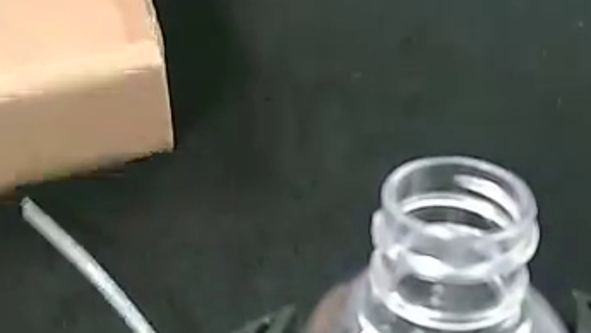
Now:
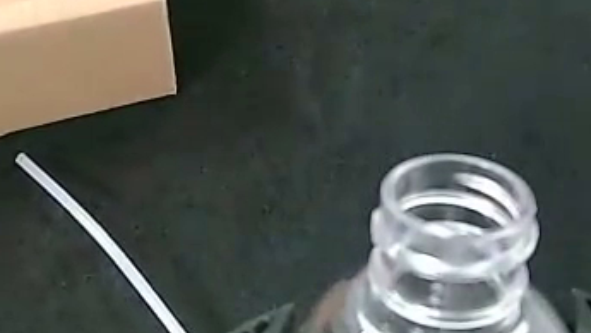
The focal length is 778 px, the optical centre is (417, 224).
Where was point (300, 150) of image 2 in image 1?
[288, 195]
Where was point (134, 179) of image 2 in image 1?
[132, 224]
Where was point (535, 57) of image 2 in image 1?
[509, 107]
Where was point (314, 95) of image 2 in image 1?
[301, 144]
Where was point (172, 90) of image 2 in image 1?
[169, 144]
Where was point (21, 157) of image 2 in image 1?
[26, 200]
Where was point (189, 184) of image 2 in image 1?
[183, 228]
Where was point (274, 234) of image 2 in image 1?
[264, 274]
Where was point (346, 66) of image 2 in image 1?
[332, 117]
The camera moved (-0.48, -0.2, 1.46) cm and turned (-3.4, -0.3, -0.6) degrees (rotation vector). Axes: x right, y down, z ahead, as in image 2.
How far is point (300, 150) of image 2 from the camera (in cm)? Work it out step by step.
Match in image 1: (288, 195)
Lens distortion: small
Corrected for the turn = (288, 195) rotated by (3.4, 0.3, 0.6) degrees = (292, 147)
Parallax in x = 292 - 300 = -8 px, too small to triangulate
Depth by eye ≈ 23.3 cm
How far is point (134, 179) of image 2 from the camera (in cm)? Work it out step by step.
Match in image 1: (132, 224)
Lens distortion: small
Corrected for the turn = (132, 224) rotated by (3.4, 0.3, 0.6) degrees = (136, 175)
Parallax in y = 175 - 179 = -4 px, too small to triangulate
Depth by eye ≈ 22.0 cm
